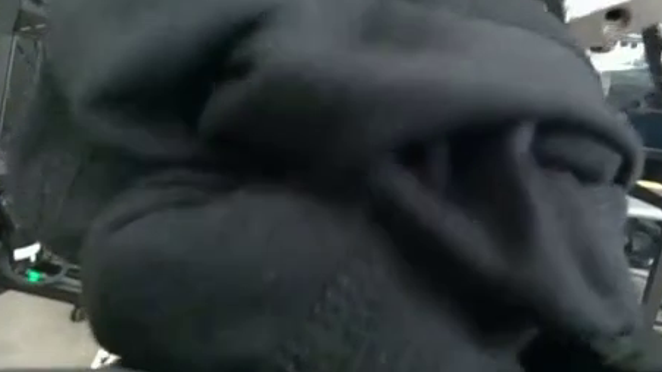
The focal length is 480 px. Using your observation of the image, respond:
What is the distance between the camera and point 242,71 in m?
0.061

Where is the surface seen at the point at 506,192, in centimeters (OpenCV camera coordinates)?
(2.4, 0.1, 6.4)

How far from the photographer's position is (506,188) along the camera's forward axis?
0.064m

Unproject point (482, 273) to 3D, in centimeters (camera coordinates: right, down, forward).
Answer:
(2.0, 1.2, 6.3)

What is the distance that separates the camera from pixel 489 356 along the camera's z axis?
2.55 inches

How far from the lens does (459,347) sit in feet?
0.208

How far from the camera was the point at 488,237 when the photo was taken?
6.5 cm

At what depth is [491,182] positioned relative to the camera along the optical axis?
6.5 centimetres

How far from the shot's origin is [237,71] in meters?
0.061

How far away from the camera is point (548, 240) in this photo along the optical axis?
0.064 metres

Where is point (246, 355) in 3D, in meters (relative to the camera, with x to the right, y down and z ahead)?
(-0.011, 0.022, 0.061)

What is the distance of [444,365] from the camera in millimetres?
62
